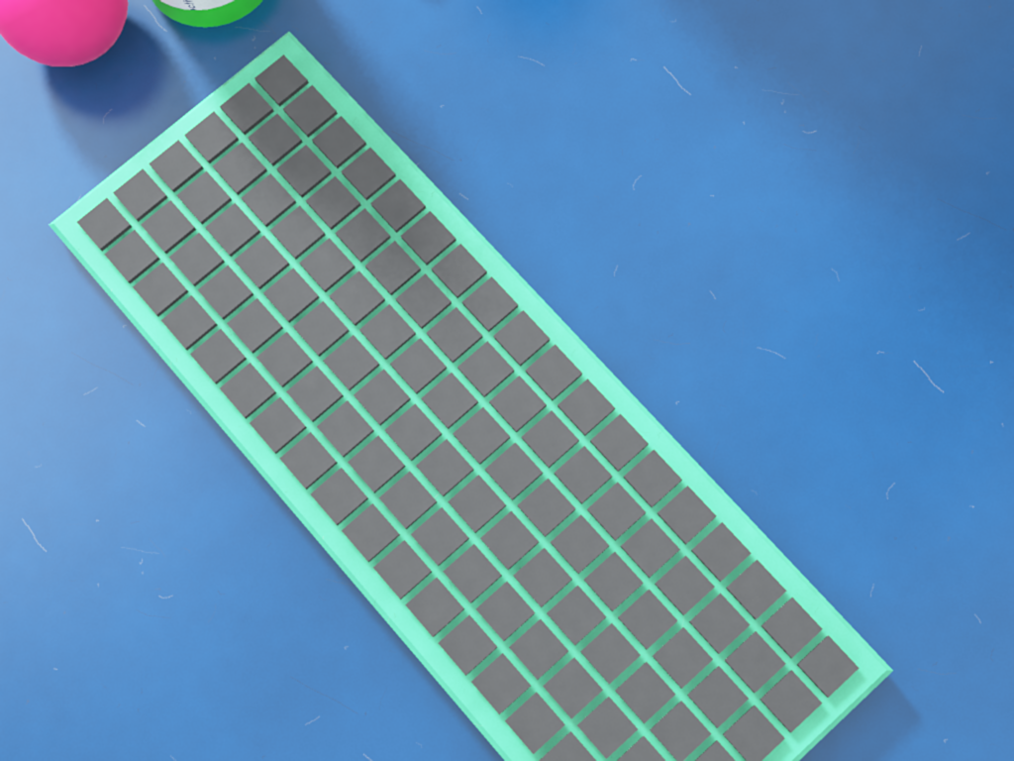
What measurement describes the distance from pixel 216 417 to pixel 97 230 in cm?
9.4

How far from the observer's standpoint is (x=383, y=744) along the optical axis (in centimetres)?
52.3

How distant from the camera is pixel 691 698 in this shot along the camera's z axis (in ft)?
1.658

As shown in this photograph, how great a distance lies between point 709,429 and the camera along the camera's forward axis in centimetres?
54.7

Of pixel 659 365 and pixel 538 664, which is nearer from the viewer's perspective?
pixel 538 664

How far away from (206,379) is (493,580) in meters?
0.141

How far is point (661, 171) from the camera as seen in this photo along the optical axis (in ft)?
1.883

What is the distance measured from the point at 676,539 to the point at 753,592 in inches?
1.36

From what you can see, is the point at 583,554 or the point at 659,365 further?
the point at 659,365

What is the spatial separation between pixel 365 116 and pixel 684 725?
0.908 ft

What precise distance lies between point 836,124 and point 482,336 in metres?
0.177

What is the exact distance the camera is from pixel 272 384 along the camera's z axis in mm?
544

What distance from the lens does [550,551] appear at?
52.4cm

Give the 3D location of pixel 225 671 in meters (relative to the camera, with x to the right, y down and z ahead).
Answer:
(-0.110, 0.113, 0.532)

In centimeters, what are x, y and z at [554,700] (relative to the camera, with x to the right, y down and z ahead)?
(1.8, 11.9, 51.0)

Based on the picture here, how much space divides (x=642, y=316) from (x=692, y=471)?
70 millimetres

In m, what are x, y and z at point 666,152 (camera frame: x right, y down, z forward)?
(0.067, -0.096, 0.576)

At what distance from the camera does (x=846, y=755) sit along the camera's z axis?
514mm

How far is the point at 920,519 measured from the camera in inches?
21.04

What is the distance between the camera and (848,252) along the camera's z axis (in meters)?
0.562
